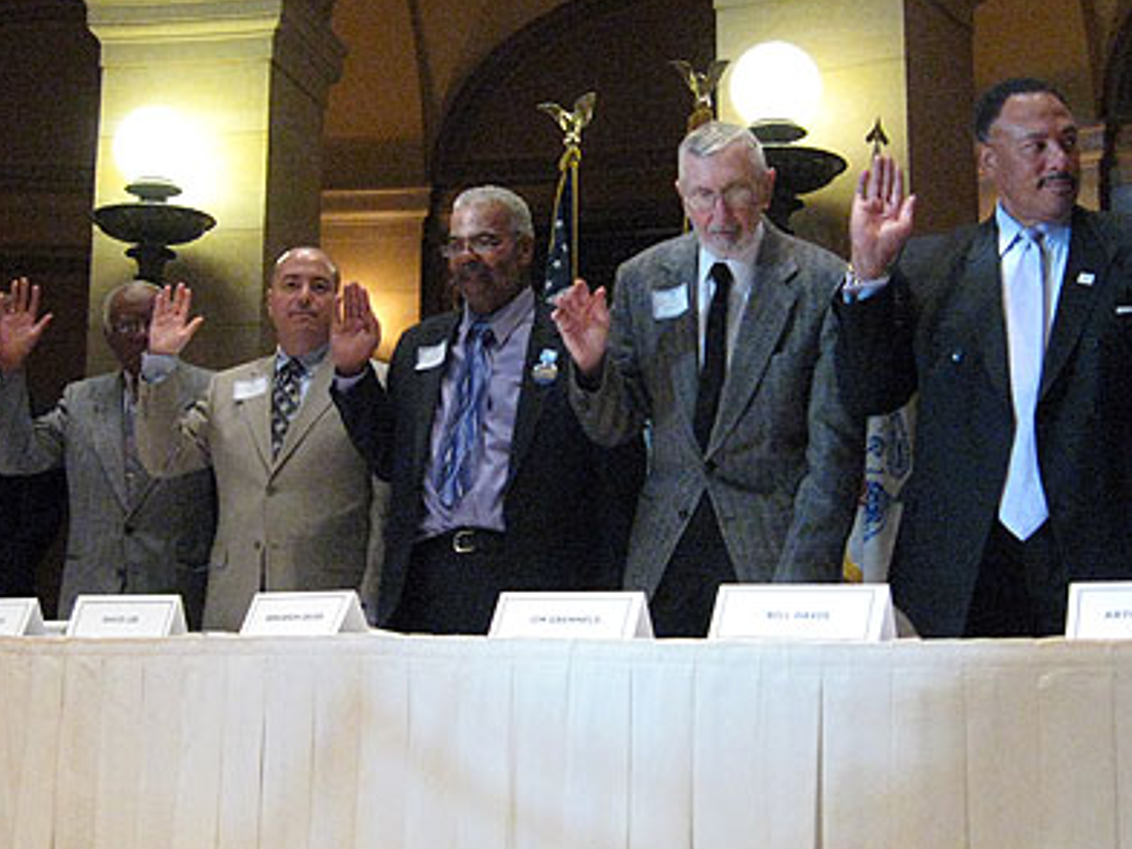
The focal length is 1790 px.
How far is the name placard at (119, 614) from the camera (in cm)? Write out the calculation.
Opposite edges: (68, 618), (185, 616)
True span: about 17.8 cm
Span in pixels = sqrt((185 - 68)^2 + (618 - 616)^2) = 117 px
Depth = focal length * true span / span in pixels = 1790 * 17.8 / 117 = 272.3 cm
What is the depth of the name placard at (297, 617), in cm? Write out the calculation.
Opposite edges: (240, 627), (369, 624)
True span: about 18.1 cm
Span in pixels = sqrt((369 - 240)^2 + (627 - 624)^2) = 129 px
Depth = focal length * true span / span in pixels = 1790 * 18.1 / 129 = 251.2 cm
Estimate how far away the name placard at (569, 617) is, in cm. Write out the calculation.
Opposite edges: (493, 617), (648, 617)
True span: about 19.8 cm
Span in pixels = 648 - 493 = 155 px
Depth = focal length * true span / span in pixels = 1790 * 19.8 / 155 = 228.7 cm
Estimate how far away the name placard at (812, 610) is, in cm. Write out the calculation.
Opposite edges: (712, 613), (893, 613)
True span: about 21.7 cm
Span in pixels = 893 - 712 = 181 px
Depth = focal length * true span / span in pixels = 1790 * 21.7 / 181 = 214.6 cm
